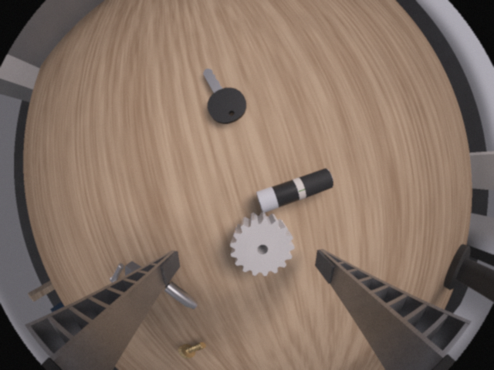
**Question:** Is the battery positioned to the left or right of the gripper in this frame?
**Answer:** right

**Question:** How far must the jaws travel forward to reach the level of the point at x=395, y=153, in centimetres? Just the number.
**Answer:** 1.5

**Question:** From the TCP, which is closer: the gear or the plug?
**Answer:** gear

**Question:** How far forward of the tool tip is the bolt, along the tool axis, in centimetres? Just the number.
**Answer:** 0.7

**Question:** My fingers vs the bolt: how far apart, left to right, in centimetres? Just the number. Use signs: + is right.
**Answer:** -6.4

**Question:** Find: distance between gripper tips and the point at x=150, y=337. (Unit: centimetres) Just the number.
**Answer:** 19.3

